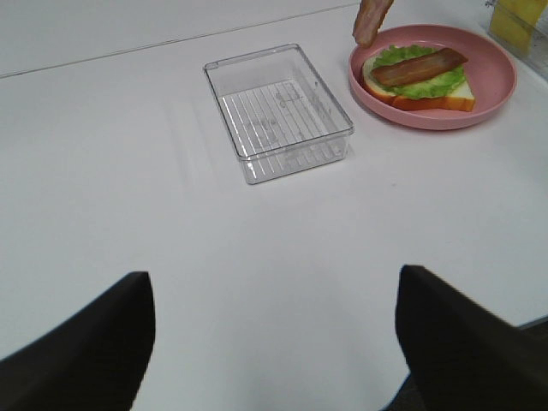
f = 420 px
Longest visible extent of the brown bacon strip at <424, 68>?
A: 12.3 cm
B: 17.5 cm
A

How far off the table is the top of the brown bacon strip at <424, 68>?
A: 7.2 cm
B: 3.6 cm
B

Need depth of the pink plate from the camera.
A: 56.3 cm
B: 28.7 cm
A

